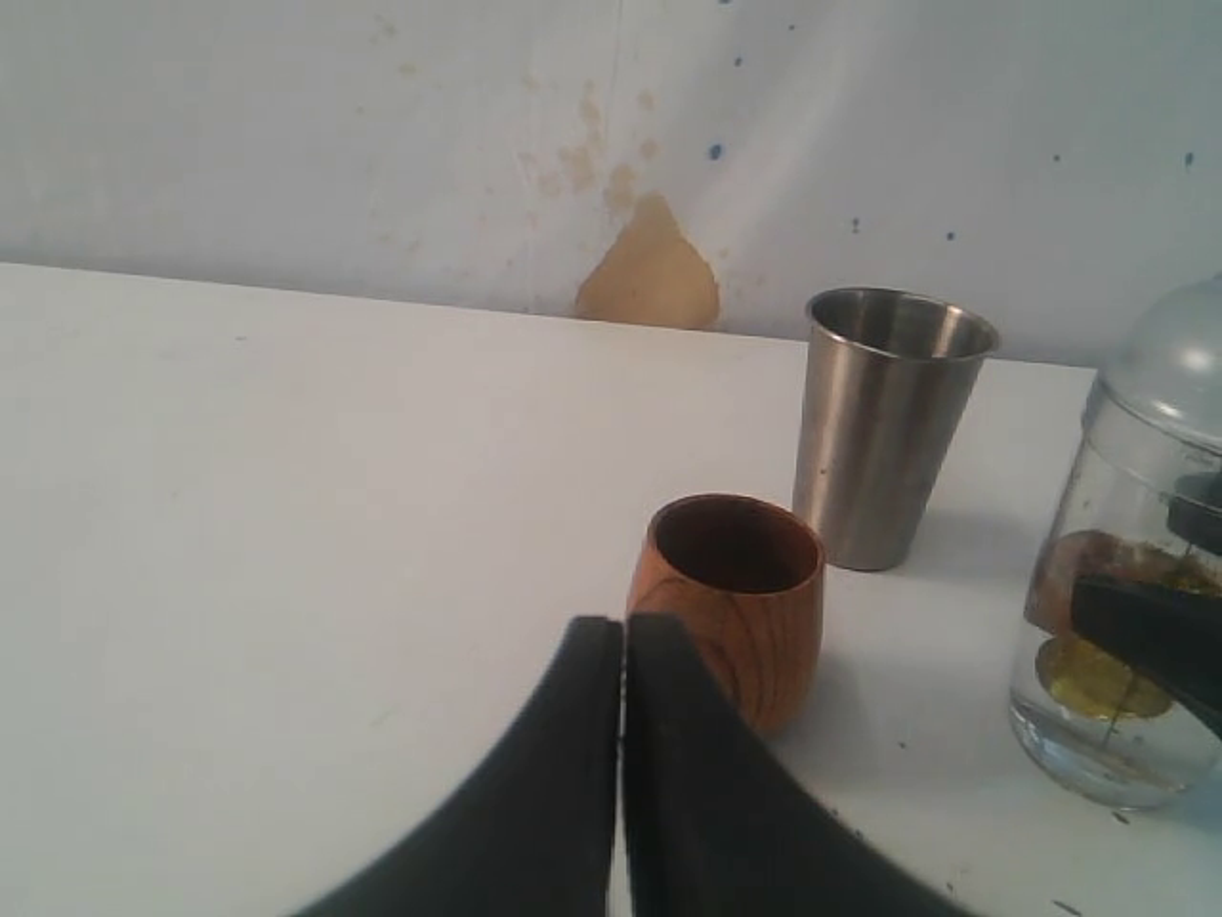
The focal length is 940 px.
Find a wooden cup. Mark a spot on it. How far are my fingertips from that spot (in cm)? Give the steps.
Where the fingertips would meet: pixel (621, 667), depth ~ 12.0 cm
Wooden cup: pixel (732, 606), depth ~ 31.8 cm
Forward = object depth - fingertip depth = 31.8 - 12.0 = 19.8 cm
Right of the fingertips ~ 4.0 cm
Down from the fingertips ~ 3.2 cm
Total distance = sqrt(forward**2 + right**2 + down**2) = sqrt(19.8**2 + 4.0**2 + 3.2**2) = 20.5 cm
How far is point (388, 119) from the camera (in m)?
0.690
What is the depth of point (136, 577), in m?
0.422
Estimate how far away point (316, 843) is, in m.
0.312
